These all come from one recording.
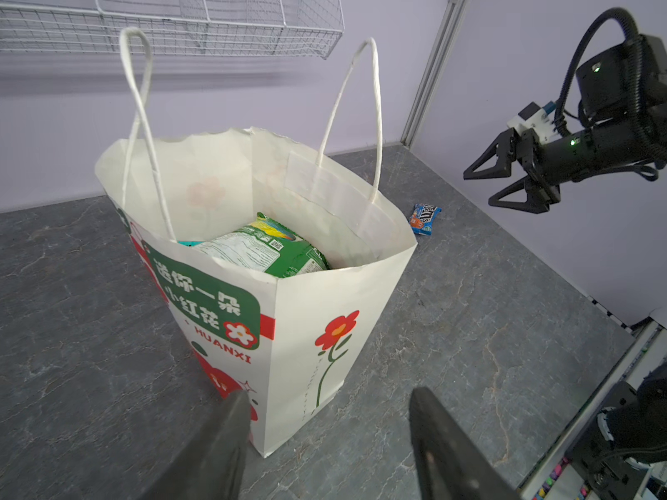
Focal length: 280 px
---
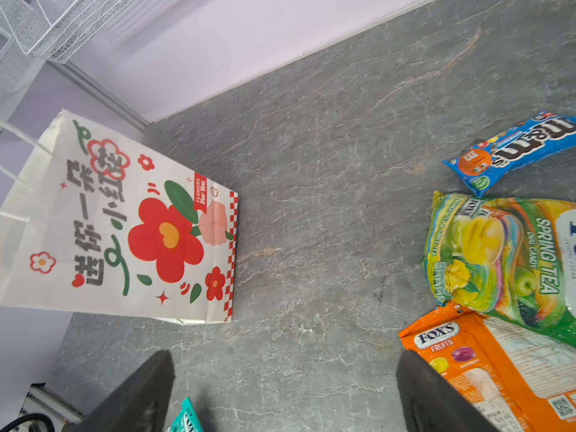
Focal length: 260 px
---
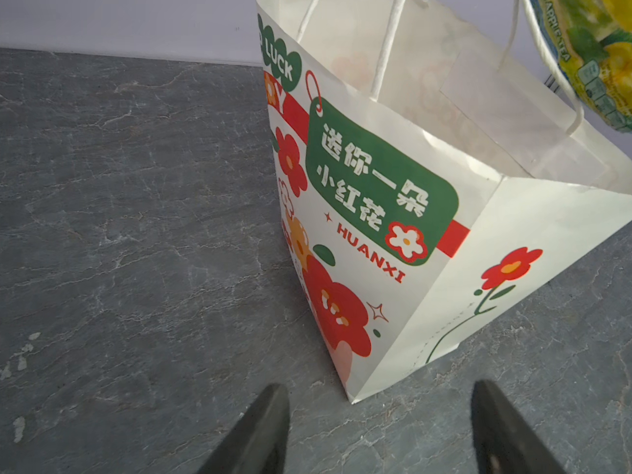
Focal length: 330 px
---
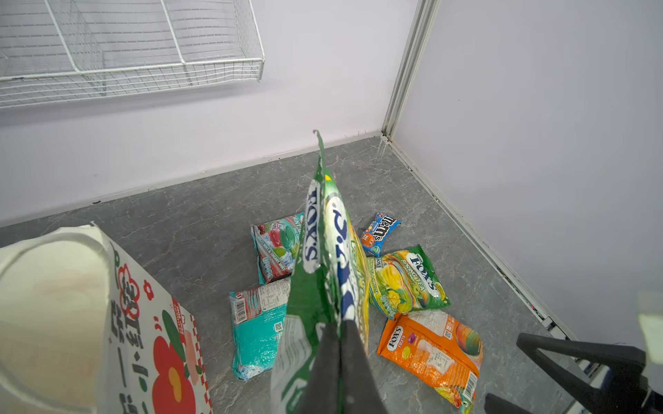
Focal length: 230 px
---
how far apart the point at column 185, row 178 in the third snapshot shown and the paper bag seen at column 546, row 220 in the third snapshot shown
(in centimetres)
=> 41.6 centimetres
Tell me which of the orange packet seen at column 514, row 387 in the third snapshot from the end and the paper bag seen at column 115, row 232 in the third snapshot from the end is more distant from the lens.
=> the paper bag
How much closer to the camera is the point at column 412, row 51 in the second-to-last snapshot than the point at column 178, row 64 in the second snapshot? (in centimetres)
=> 41.1 centimetres
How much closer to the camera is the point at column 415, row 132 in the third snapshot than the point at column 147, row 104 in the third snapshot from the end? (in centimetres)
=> 68.4 centimetres
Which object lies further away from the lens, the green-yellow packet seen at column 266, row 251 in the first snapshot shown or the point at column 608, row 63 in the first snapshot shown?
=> the point at column 608, row 63 in the first snapshot shown
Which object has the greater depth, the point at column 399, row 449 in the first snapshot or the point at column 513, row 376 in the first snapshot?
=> the point at column 513, row 376 in the first snapshot
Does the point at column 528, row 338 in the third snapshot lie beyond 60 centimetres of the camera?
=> no
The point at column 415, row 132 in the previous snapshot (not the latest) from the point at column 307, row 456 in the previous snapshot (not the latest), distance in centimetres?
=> 28.8 centimetres
